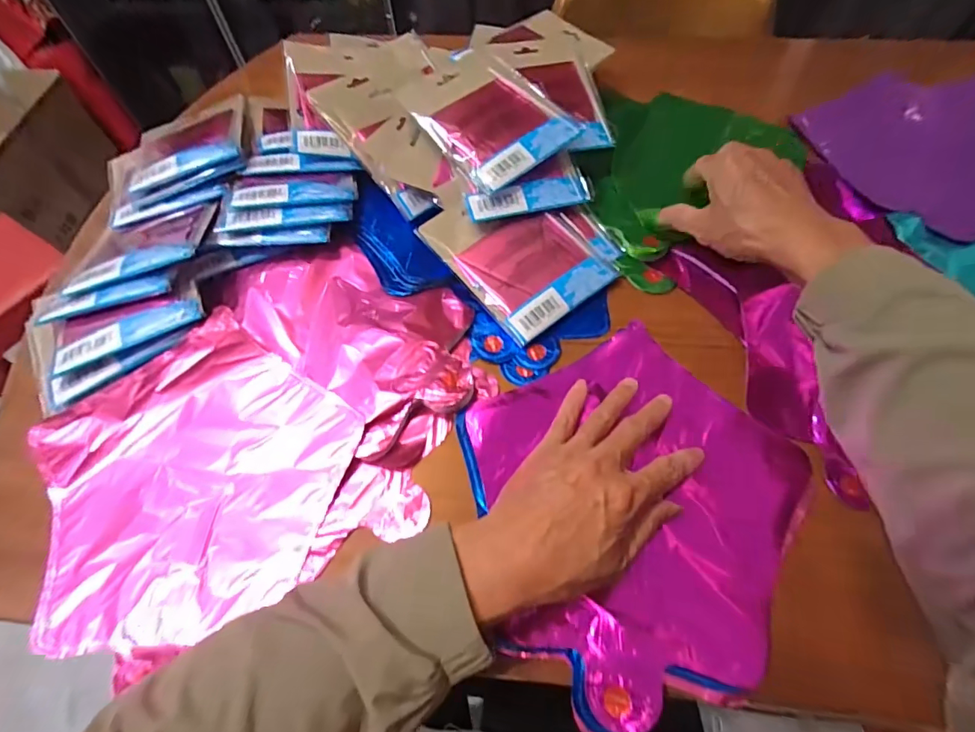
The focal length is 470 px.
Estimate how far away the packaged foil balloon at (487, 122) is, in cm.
45.1
